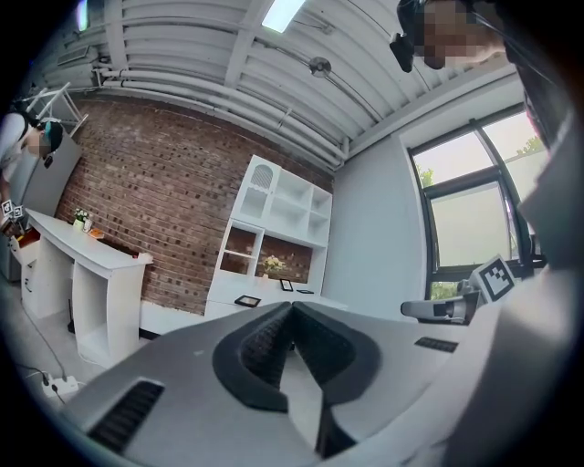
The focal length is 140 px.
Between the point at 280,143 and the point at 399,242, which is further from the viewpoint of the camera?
the point at 280,143

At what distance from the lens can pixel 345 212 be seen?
5.708 ft

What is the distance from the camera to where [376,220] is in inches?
51.68

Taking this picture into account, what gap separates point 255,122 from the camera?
4.616 feet

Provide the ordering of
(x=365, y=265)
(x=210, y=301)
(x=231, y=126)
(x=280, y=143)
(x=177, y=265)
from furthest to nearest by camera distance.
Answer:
(x=280, y=143)
(x=231, y=126)
(x=365, y=265)
(x=177, y=265)
(x=210, y=301)

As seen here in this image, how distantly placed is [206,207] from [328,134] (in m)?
1.931

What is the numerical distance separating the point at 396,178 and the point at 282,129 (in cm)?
140.5

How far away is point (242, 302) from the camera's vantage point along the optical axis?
606mm

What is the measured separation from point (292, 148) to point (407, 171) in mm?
1458

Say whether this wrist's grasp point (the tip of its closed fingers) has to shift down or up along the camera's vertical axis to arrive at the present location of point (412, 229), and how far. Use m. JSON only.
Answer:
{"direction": "up", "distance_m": 0.074}

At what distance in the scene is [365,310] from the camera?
3.671 ft

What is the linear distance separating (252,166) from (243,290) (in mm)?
1022

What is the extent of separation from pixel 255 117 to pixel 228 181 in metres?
0.825

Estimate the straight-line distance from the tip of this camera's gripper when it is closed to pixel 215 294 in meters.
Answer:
0.723

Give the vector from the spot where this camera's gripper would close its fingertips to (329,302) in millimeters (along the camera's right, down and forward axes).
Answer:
(313, 545, 959)

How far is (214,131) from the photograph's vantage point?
1.285 metres

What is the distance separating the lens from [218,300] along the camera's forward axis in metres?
0.581

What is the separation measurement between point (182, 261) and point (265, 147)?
1.602m

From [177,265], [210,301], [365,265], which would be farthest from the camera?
[365,265]

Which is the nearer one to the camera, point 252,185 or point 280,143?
point 252,185

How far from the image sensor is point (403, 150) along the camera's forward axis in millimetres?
1143

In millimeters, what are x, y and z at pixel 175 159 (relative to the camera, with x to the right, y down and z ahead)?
(-1178, -739, 1052)

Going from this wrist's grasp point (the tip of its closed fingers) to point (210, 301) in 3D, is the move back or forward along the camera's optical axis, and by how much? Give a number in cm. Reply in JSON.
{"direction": "forward", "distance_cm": 45.7}

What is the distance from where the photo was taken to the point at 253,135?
5.036ft

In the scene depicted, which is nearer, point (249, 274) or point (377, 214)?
point (249, 274)

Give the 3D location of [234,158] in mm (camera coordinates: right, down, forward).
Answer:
(-640, -830, 1378)

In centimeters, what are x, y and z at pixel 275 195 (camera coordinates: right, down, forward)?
(-15.2, -33.0, 122.0)
